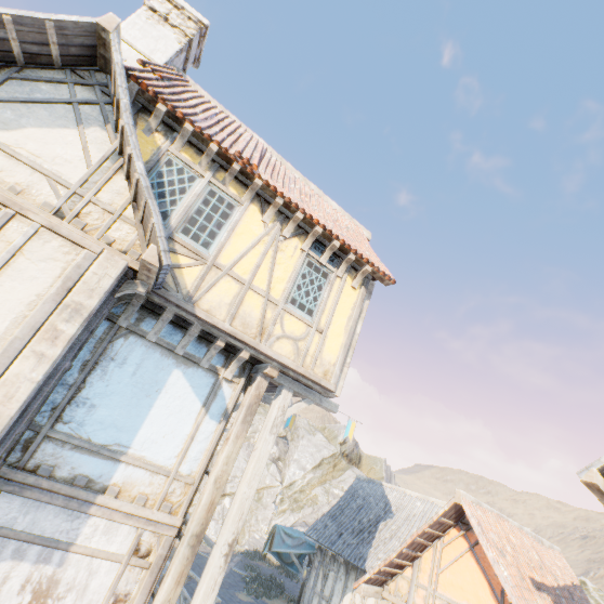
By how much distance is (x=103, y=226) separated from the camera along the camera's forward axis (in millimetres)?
5271

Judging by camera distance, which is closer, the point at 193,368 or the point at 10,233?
the point at 10,233

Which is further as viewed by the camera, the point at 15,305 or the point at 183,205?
the point at 183,205

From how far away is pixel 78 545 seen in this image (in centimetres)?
514

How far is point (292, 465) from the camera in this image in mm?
36959

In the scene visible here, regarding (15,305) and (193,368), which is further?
(193,368)

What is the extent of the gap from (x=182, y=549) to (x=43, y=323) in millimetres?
4017

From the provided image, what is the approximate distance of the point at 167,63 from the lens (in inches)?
344

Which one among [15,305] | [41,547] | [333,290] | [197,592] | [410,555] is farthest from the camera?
[410,555]

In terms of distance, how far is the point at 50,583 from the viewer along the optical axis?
4944 millimetres

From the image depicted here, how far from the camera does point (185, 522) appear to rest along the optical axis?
20.3ft

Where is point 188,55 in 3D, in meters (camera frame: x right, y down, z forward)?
(-3.11, -6.82, 9.56)

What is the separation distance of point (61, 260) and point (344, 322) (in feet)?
17.2

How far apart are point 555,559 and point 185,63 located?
20409 millimetres

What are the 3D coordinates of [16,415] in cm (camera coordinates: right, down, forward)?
(-334, 132, 430)

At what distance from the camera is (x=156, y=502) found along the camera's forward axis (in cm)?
574

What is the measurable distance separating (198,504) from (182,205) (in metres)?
5.18

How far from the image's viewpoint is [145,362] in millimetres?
6066

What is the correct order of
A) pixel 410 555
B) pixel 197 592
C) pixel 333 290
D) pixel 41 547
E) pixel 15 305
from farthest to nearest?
pixel 410 555 → pixel 333 290 → pixel 197 592 → pixel 41 547 → pixel 15 305

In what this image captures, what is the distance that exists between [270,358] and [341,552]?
36.6 feet

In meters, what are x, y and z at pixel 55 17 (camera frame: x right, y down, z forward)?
(-3.40, -3.94, 4.87)

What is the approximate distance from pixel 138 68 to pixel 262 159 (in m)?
3.36

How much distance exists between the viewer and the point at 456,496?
8945mm
